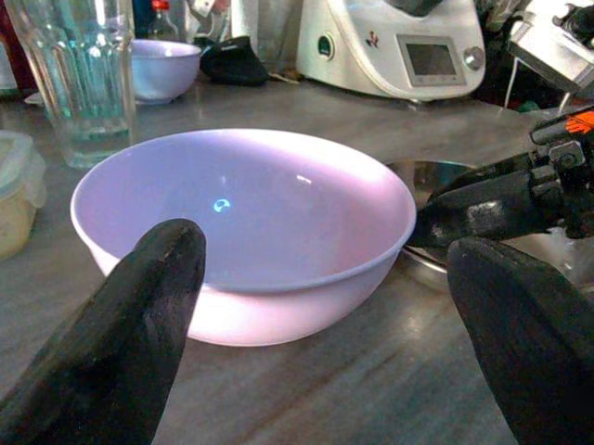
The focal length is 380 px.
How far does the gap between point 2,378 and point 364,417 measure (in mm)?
135

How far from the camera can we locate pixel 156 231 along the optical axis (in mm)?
86

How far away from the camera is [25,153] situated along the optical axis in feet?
0.692

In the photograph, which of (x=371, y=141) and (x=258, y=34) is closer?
(x=371, y=141)

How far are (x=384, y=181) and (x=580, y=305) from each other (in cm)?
13.4

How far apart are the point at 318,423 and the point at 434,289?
0.099m

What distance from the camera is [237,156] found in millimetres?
221

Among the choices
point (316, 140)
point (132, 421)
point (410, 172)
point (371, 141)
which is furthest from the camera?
point (371, 141)

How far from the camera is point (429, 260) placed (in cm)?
20.8

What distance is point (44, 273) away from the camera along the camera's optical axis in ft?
0.624

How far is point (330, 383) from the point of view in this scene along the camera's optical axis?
14.9cm

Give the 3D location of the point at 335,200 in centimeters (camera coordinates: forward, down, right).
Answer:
(21.8, -1.3, 1.9)

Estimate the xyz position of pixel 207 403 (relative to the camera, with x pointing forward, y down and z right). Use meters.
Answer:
(0.138, 0.066, -0.035)

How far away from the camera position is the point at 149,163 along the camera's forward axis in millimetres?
193

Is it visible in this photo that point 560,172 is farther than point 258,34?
No

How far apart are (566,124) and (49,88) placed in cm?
30.9

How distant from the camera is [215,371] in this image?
14.9 cm

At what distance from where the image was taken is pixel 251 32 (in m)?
0.607

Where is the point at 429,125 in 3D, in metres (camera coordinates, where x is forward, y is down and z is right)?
(0.476, -0.122, 0.159)

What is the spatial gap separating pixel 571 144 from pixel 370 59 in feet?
1.307

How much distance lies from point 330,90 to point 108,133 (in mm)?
380

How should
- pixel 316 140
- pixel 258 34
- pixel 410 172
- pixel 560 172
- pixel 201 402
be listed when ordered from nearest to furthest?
pixel 201 402 → pixel 560 172 → pixel 316 140 → pixel 410 172 → pixel 258 34

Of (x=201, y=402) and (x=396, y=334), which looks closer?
(x=201, y=402)
